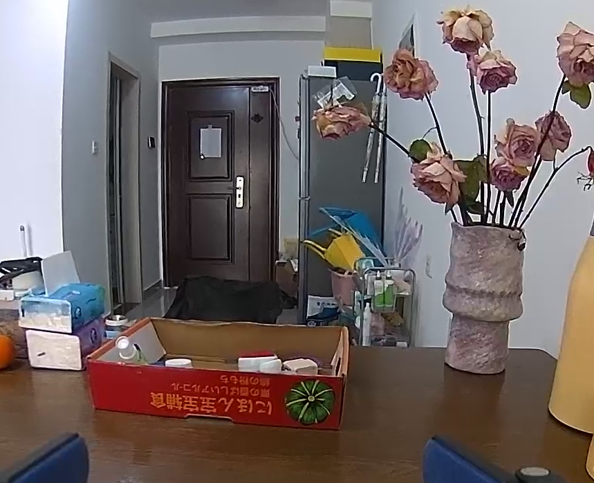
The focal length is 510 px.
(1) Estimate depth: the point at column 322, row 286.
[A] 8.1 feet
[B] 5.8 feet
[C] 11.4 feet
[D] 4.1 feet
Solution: C
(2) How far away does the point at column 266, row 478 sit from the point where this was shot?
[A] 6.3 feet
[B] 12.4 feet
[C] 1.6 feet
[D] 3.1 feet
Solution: C
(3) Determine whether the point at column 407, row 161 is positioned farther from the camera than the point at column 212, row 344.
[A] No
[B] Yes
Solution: B
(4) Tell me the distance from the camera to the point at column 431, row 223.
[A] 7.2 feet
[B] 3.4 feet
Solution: A
